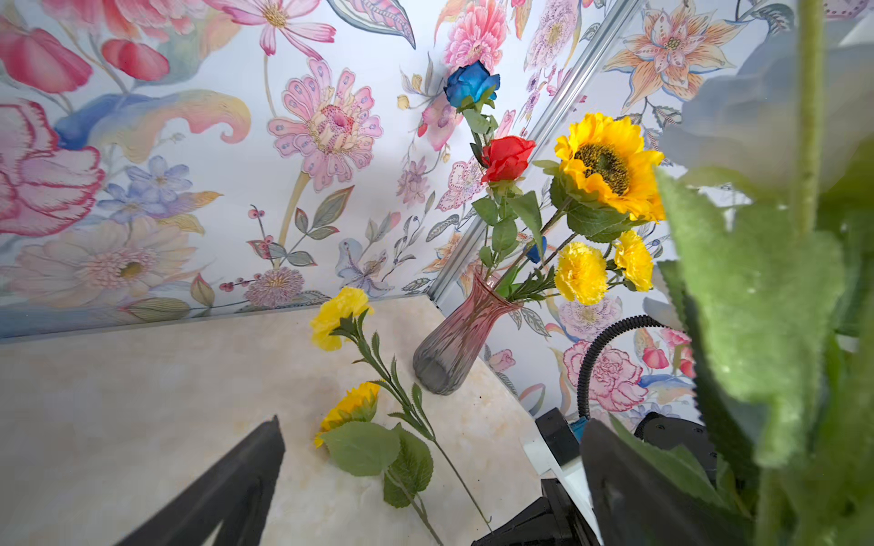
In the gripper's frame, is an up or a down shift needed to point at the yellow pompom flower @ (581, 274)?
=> It's down.
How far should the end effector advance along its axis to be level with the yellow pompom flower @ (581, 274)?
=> 24.4 centimeters from the fingertips.
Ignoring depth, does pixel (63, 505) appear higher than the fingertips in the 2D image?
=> No.
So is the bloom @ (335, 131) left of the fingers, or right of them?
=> left
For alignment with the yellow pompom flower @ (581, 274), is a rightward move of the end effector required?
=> yes
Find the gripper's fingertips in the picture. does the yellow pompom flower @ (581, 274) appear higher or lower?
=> The yellow pompom flower @ (581, 274) is higher in the picture.
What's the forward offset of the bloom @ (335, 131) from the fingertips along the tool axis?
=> Roughly 37.0 centimeters.
